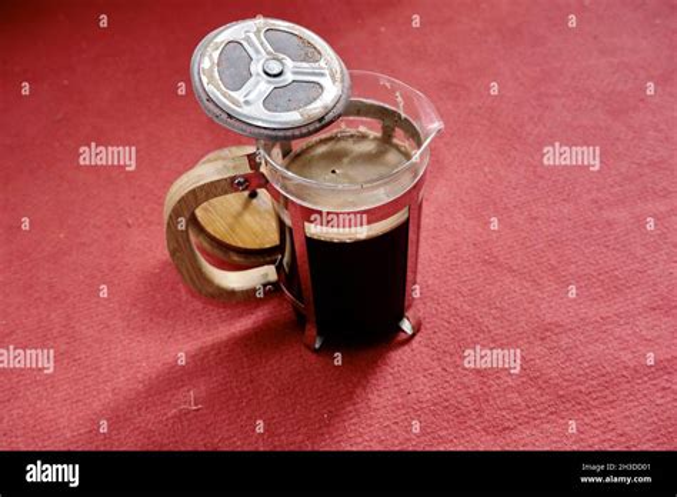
* **the coffee longest visible dimension (centimetres):** 14
* **width (the french press) (centimetres):** 19
* **the metal plunger lid at [269, 79]_width (centimetres):** 10
